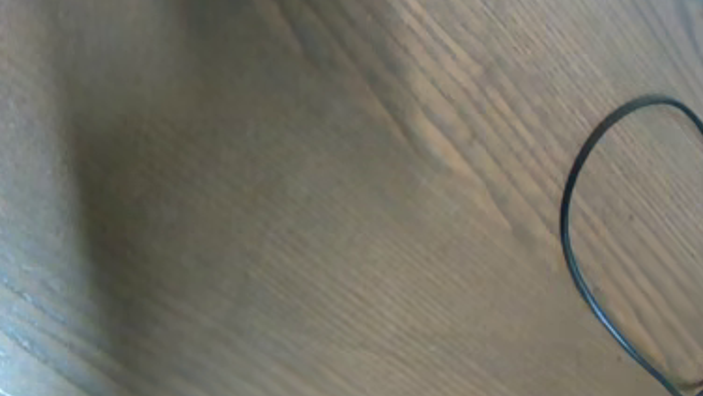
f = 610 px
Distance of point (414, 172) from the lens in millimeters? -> 328
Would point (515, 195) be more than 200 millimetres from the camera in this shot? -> yes
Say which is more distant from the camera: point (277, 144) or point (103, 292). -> point (277, 144)
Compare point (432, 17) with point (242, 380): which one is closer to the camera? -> point (242, 380)
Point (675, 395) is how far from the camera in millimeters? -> 433
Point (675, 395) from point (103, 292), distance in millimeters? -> 401
